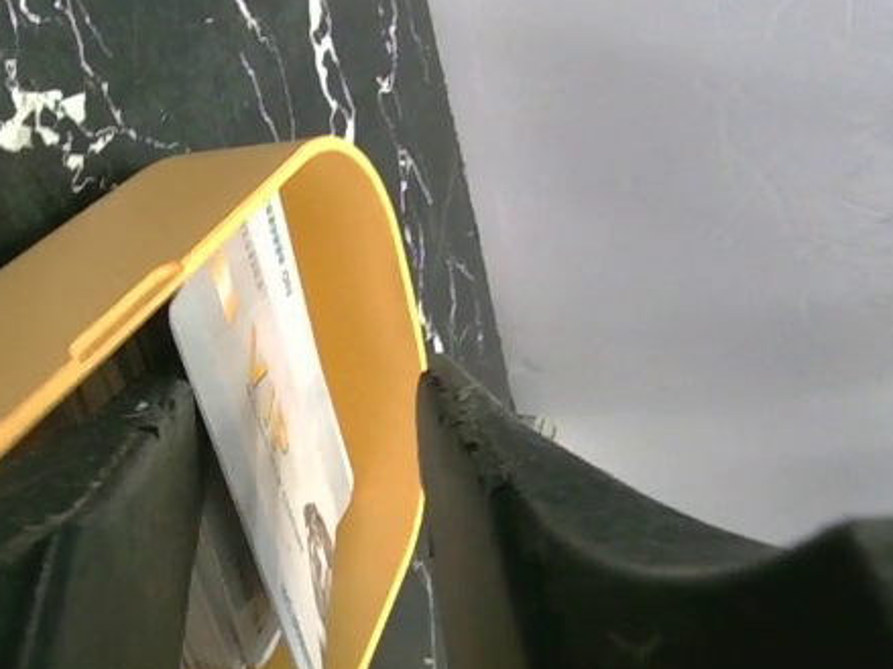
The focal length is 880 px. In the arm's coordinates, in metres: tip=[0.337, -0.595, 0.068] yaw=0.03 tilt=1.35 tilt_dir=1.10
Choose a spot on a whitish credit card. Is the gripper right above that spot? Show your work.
Whitish credit card: at (239, 308)
Spot straight below the gripper: (245, 370)
Gap right in the picture ~ -0.003 m
Gap up in the picture ~ 0.011 m
Picture right, in the arm's axes = (cos(yaw), sin(yaw)) = (cos(0.03), sin(0.03)) = (1.000, 0.030)
Picture up, in the arm's axes = (-sin(yaw), cos(yaw)) = (-0.030, 1.000)
Move = gap right * picture right + gap up * picture up = -0.003 * (1.000, 0.030) + 0.011 * (-0.030, 1.000) = (-0.003, 0.011) m
Target = tip + move = (0.337, -0.595) + (-0.003, 0.011) = (0.334, -0.584) m
Distance to move = sqrt((-0.003)**2 + 0.011**2) = 0.011 m
Lined up (within 0.02 m)? 0.011 < 0.02, so yes
